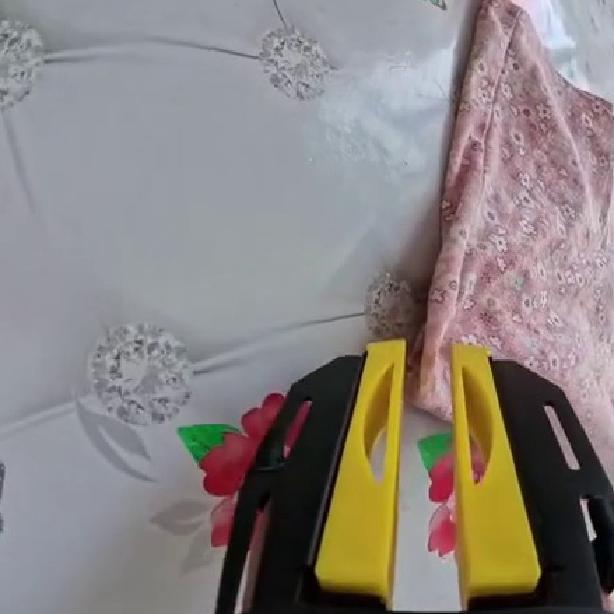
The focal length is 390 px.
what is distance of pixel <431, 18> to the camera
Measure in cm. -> 19.2 cm
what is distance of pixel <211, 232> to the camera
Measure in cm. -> 13.8 cm
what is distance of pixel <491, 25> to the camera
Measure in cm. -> 20.5 cm
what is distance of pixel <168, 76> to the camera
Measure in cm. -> 12.4 cm
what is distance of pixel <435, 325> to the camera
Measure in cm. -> 18.4 cm
